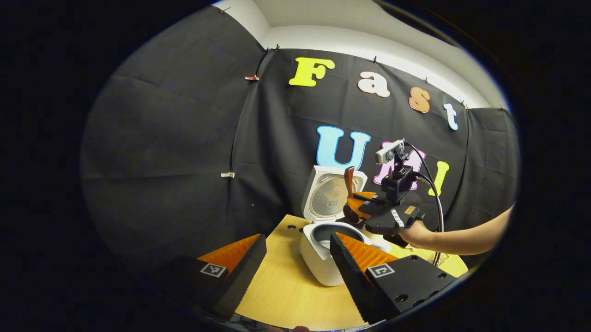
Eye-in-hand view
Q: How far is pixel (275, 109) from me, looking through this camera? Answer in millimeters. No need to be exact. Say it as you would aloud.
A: Eight hundred seventy-eight millimetres.
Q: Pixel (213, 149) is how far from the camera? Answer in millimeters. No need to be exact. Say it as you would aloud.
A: Seven hundred twenty-two millimetres.
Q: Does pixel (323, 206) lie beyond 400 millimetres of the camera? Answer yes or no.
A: Yes.
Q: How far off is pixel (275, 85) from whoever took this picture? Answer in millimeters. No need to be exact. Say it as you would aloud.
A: Eight hundred sixty-two millimetres.
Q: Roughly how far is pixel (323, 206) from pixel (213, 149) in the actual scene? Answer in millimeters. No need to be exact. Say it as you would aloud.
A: Six hundred fifty-eight millimetres.
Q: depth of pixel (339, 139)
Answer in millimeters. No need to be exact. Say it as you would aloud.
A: Eight hundred sixty-one millimetres.
